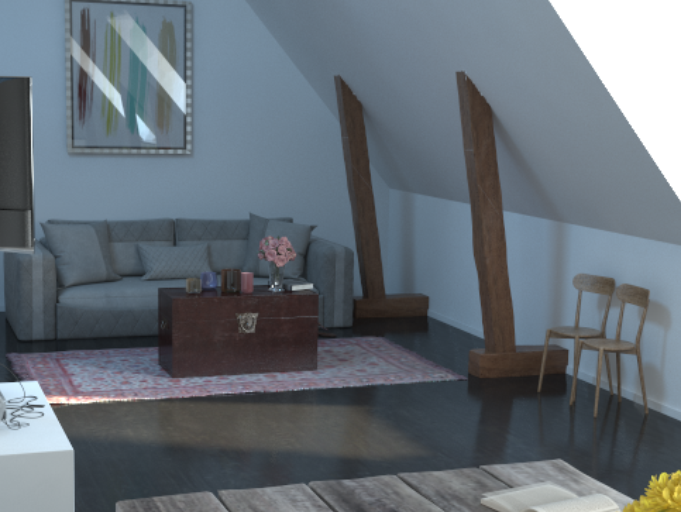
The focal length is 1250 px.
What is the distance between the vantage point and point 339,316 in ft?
30.6

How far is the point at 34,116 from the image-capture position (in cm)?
968

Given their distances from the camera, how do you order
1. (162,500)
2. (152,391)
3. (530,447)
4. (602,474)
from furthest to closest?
(152,391)
(530,447)
(602,474)
(162,500)

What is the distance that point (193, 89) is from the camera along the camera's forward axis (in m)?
10.1

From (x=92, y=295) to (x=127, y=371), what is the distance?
1226 millimetres

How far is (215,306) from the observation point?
7.58m

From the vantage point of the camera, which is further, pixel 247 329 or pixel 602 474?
pixel 247 329

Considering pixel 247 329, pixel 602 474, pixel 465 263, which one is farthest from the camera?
pixel 465 263

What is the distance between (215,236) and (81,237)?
1070 millimetres

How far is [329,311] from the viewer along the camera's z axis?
9296 mm

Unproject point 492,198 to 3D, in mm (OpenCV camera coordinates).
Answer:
(927, -350, 7600)

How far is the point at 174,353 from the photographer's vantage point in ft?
24.7

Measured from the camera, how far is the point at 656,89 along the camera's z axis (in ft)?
20.4

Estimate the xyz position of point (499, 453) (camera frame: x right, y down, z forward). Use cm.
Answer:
(78, 96, 603)

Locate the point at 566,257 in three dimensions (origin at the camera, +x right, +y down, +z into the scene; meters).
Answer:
(1.43, 0.01, 7.91)

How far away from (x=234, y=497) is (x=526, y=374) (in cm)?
520

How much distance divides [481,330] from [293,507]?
21.1ft

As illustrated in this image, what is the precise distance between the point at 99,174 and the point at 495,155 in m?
3.66

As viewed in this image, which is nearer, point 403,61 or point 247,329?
point 247,329

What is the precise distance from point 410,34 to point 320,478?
3.23 metres

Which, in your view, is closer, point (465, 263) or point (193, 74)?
point (465, 263)

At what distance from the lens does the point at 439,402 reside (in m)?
7.06

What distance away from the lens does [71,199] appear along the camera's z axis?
9.85 metres
